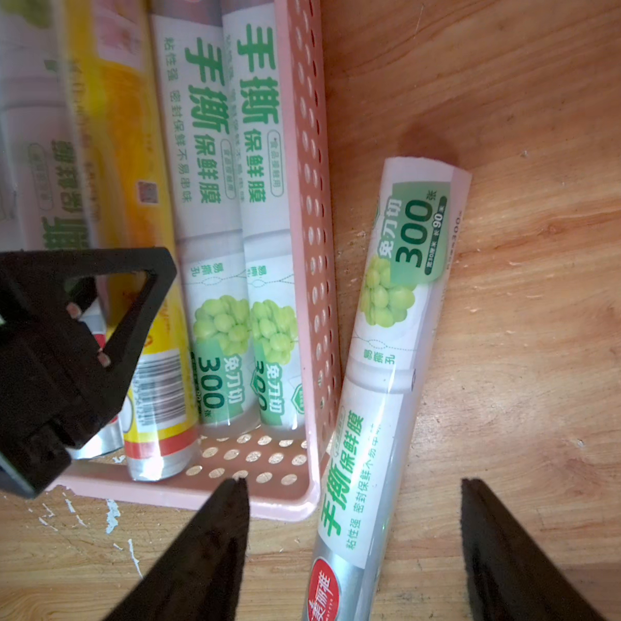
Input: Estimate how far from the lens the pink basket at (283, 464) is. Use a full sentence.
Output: As far as I can tell, the pink basket at (283, 464) is 8.0 inches from the camera.
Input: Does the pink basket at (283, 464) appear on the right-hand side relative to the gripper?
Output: No
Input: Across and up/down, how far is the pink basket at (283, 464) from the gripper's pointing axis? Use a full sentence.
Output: The in-plane displacement from the gripper axis to the pink basket at (283, 464) amounts to 1.8 inches to the left and 3.2 inches down.
